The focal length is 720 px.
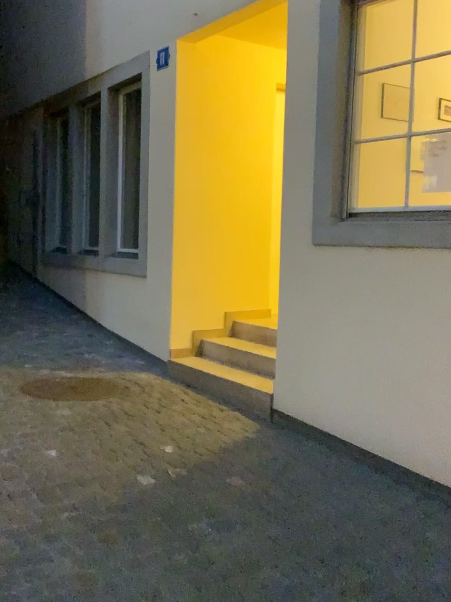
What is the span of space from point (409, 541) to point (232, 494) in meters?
0.79

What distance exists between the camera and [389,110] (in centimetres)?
455

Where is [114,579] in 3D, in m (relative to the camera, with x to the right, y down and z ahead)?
(-0.39, 0.97, 2.57)

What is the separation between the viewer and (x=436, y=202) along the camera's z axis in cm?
364

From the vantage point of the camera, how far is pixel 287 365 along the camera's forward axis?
447 centimetres

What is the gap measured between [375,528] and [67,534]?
1.30 metres

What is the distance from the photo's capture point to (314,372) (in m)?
4.23

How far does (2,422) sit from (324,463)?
1.77 m

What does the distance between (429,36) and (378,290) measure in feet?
6.72

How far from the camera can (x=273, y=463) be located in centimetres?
378

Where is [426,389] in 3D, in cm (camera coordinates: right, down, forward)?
(98, 43, 358)

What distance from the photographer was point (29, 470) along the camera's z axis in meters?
3.39

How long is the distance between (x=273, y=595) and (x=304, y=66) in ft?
9.36

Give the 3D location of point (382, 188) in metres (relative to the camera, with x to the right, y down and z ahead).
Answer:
(0.96, -0.69, 4.42)

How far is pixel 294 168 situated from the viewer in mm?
4168

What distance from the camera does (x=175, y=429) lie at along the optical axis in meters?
4.21

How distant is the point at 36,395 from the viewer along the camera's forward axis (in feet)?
15.1
